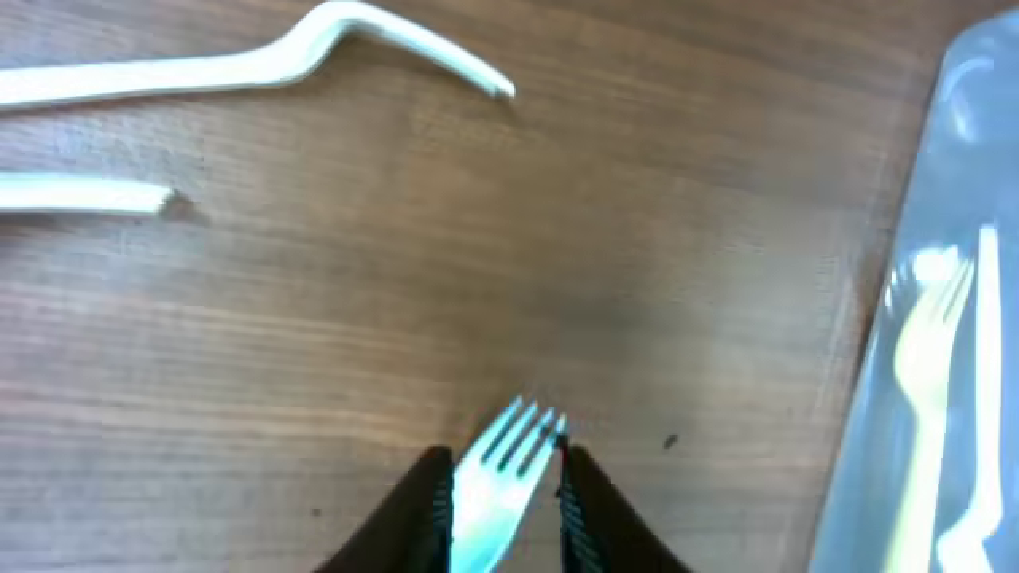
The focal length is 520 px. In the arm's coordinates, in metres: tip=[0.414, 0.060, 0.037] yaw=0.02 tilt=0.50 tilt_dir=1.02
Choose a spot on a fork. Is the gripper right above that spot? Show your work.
Fork: at (497, 476)
Where the gripper would land: (453, 396)
Error right in the image ≈ 0.014 m
Error up in the image ≈ -0.024 m
Image right, in the arm's axes = (cos(yaw), sin(yaw)) = (cos(0.02), sin(0.02)) = (1.000, 0.020)
Image up, in the arm's axes = (-sin(yaw), cos(yaw)) = (-0.020, 1.000)
Move = error right × image right + error up × image up = 0.014 × (1.000, 0.020) + (-0.024) × (-0.020, 1.000) = (0.014, -0.024) m
Target = tip + move = (0.414, 0.060) + (0.014, -0.024) = (0.428, 0.036) m
Length of the move = √(0.014² + (-0.024)²) = 0.028 m
Lined up (within 0.02 m)? 0.028 ≥ 0.02, so no
